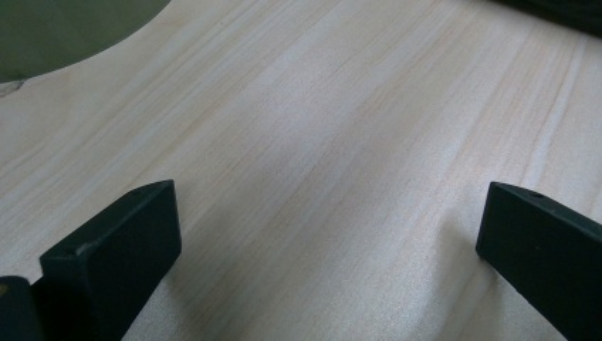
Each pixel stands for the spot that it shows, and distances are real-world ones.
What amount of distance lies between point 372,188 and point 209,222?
56mm

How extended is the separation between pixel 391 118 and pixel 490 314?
73 millimetres

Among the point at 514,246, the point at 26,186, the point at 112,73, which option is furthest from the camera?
the point at 112,73

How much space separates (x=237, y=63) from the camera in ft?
0.43

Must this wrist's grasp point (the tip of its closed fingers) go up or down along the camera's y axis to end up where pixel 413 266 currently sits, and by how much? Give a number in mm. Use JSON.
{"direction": "down", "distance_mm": 22}

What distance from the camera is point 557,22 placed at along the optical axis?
0.15 meters

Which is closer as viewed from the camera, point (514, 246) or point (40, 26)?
point (514, 246)

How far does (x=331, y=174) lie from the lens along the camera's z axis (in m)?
0.11

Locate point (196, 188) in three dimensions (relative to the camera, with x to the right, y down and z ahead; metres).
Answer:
(-0.036, 0.006, 0.107)

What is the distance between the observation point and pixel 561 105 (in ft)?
0.41

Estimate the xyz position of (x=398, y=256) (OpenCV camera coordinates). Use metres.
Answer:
(0.031, 0.027, 0.097)

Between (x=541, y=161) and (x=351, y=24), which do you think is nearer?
(x=541, y=161)

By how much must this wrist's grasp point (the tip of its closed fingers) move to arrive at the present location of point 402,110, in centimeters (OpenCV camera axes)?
(3.1, -3.1, 0.9)

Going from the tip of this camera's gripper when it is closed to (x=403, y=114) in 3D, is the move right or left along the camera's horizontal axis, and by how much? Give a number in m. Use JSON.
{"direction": "right", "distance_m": 0.031}

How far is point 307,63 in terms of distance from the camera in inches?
5.22

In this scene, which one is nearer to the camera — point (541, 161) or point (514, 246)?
point (514, 246)

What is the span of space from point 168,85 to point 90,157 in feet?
0.13

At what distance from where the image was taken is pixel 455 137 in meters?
0.12

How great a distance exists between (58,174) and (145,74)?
51 millimetres

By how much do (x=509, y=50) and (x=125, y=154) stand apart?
167 millimetres

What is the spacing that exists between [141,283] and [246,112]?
0.07m

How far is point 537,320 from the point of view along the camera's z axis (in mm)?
89

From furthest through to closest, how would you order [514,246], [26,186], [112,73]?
[112,73]
[26,186]
[514,246]

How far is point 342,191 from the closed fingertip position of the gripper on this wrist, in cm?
0.8

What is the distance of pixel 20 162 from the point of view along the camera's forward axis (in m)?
0.11

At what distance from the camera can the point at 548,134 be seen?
0.12m

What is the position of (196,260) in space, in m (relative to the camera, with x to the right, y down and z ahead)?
(-0.033, 0.028, 0.096)
